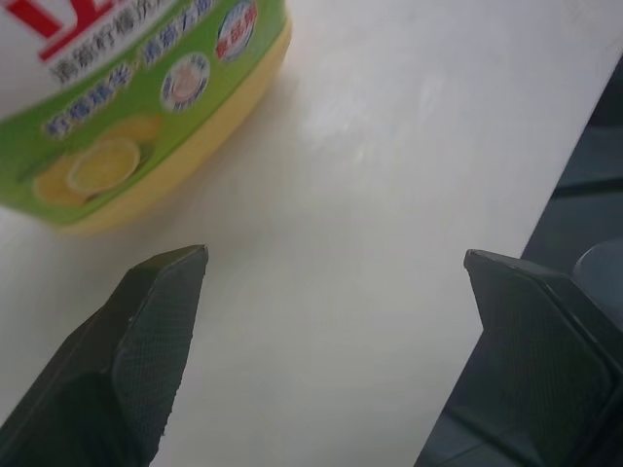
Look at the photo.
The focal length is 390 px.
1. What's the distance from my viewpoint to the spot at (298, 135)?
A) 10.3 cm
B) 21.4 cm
B)
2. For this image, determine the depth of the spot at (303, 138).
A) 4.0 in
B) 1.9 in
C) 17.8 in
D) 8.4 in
D)
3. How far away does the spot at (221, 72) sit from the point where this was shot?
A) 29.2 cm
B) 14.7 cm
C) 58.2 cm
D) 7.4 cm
B)
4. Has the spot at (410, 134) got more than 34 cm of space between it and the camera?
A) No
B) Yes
A)
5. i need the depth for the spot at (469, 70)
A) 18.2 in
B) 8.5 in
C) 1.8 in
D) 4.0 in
B)
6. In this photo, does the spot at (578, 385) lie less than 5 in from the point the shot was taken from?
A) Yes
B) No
A)
